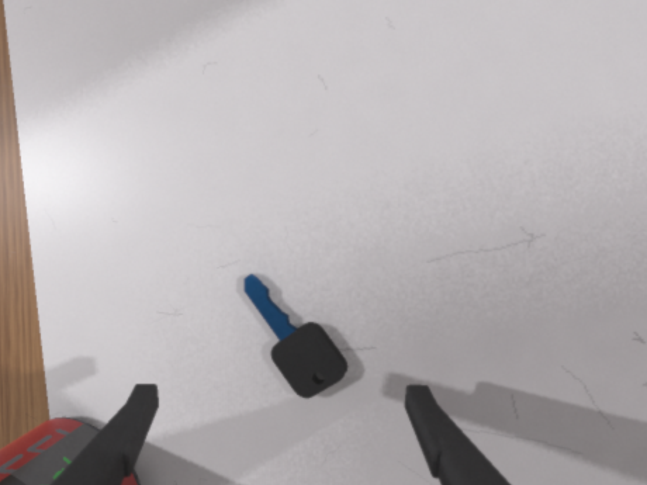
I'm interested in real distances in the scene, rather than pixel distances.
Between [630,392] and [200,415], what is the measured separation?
0.132 m

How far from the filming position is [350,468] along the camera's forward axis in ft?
0.486

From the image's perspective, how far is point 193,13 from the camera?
0.136 meters

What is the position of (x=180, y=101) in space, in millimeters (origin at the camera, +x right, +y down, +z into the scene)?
(-47, -46, 143)

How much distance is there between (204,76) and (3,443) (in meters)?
0.199

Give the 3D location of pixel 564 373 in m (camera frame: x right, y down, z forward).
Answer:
(0.062, 0.034, 0.124)

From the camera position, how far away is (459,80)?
11.8 cm

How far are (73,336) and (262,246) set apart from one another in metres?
0.096

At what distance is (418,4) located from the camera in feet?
0.387

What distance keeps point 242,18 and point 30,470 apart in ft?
0.548

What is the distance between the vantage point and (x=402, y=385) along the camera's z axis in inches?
5.42

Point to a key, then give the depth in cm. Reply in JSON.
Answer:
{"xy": [298, 346], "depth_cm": 14.2}

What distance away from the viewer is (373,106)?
0.126 meters

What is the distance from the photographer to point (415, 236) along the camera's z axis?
12.9 centimetres

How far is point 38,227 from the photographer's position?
6.75 inches
